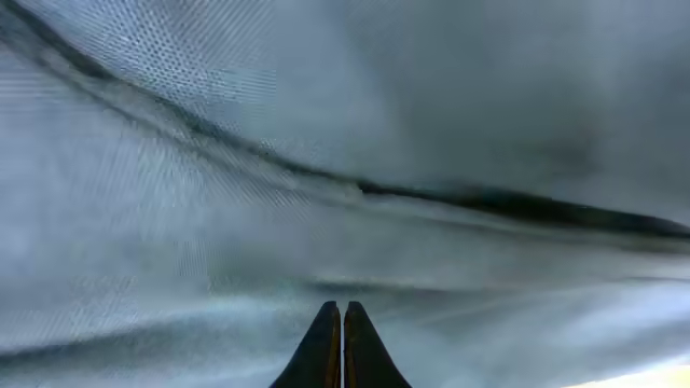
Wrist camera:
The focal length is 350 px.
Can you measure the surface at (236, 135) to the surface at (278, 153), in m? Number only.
0.014

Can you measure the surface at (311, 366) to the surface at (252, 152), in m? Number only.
0.069

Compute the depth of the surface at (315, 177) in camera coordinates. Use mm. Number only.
122

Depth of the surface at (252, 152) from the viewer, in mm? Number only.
110

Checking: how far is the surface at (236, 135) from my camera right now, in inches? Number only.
4.2

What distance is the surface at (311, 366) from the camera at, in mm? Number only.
61

